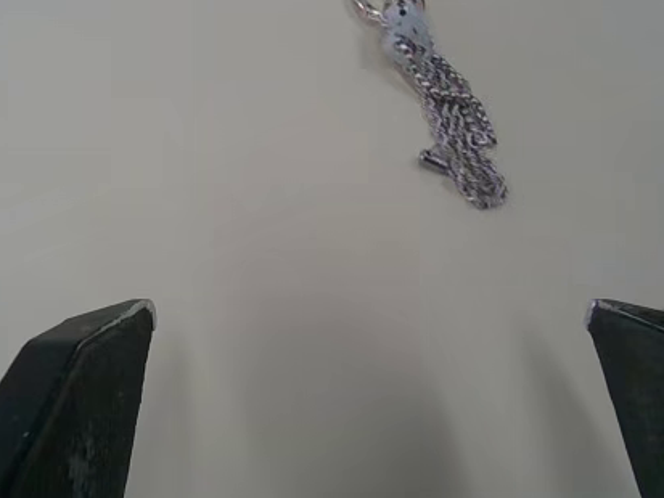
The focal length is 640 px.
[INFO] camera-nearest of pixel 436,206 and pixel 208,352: pixel 208,352
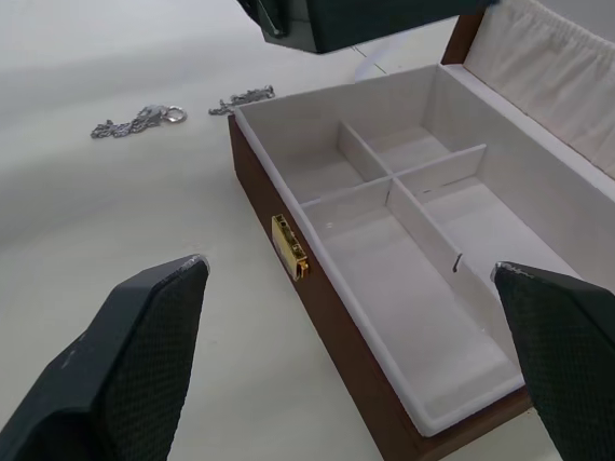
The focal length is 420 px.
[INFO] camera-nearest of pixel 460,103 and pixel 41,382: pixel 41,382
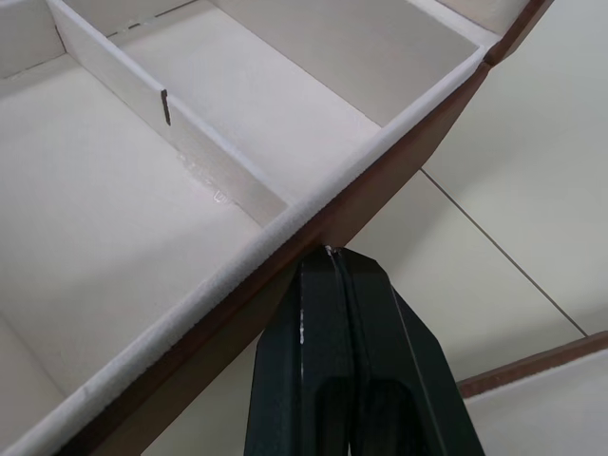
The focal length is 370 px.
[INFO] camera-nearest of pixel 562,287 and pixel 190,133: pixel 190,133
